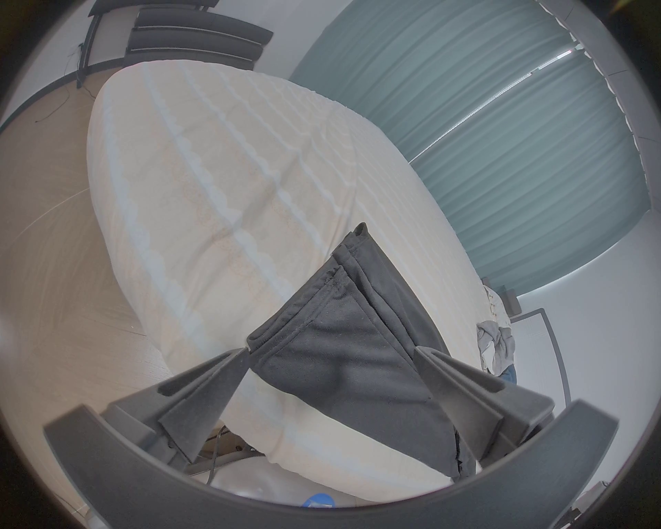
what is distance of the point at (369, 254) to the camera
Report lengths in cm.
23.9
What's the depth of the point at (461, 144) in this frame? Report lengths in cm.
105.3
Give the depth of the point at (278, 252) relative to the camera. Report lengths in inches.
6.6
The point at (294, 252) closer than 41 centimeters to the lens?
Yes
